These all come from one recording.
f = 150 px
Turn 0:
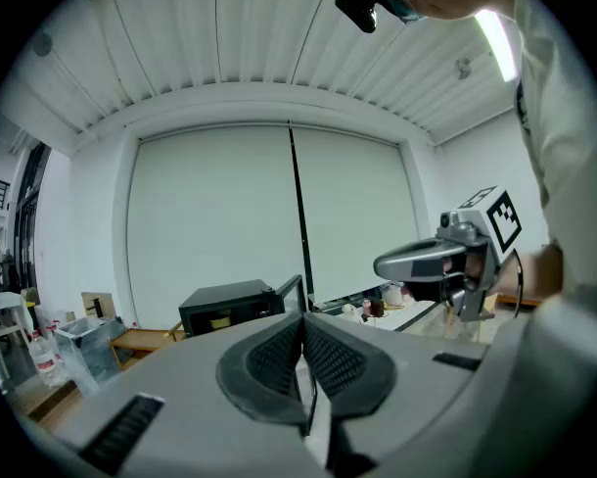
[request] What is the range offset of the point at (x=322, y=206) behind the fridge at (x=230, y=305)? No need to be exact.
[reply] 97 centimeters.
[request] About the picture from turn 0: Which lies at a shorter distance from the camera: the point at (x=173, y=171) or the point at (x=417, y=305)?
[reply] The point at (x=173, y=171).
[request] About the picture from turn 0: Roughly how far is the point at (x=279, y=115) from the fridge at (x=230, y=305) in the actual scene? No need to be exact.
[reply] 183 centimeters.
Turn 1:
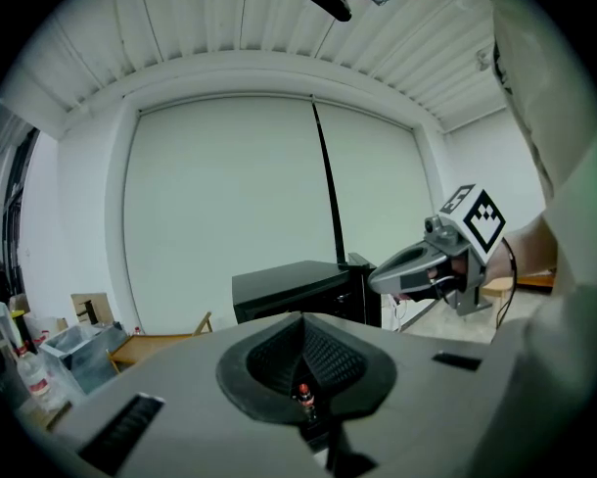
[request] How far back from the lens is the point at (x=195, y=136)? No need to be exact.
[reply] 94 centimeters.
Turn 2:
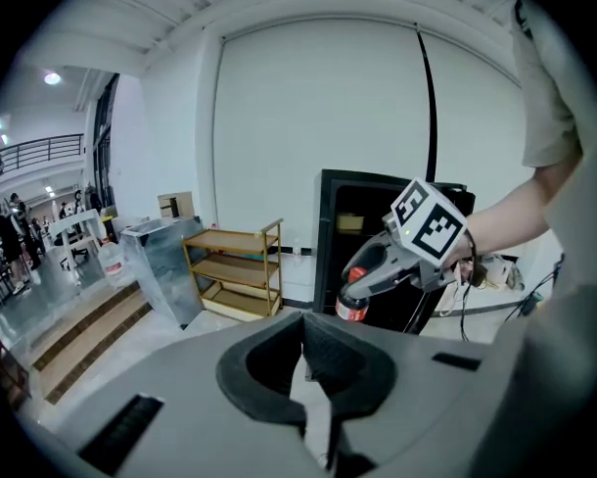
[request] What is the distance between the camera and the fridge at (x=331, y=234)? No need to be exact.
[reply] 35 centimeters.
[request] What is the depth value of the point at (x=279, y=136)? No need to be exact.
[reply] 98 centimeters.
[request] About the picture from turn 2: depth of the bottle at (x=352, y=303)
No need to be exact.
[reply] 24 centimeters.
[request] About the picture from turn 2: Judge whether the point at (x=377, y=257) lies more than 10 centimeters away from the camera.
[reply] Yes.
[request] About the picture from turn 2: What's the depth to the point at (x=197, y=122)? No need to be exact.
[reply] 89 centimeters.
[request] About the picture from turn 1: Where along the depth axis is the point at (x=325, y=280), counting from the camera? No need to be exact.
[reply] 40 centimeters.
